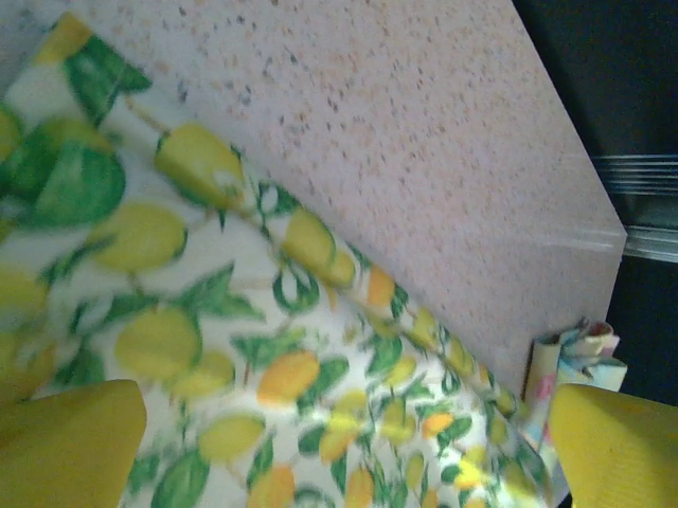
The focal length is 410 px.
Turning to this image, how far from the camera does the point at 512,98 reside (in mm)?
262

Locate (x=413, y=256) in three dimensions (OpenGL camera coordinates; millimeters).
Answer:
(38, -2, -212)

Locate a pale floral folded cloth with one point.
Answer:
(577, 355)

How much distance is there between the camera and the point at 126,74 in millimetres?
90

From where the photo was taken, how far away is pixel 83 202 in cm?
8.0

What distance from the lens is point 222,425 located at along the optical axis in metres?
0.13

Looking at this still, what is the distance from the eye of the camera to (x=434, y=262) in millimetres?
228

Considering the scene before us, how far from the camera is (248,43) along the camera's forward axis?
127 mm

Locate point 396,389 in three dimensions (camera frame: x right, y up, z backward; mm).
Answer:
(27, -63, -191)

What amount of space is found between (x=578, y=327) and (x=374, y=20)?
460mm

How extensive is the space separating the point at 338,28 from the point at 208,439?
0.15m

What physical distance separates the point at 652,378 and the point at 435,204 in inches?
23.15

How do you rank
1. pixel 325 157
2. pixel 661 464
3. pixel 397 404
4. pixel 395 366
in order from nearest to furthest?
pixel 661 464
pixel 325 157
pixel 395 366
pixel 397 404

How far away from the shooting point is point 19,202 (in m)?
0.08

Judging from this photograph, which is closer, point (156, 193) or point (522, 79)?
point (156, 193)

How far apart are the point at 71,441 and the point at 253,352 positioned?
61 mm

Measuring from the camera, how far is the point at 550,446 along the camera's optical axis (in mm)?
377

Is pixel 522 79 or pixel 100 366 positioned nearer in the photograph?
pixel 100 366
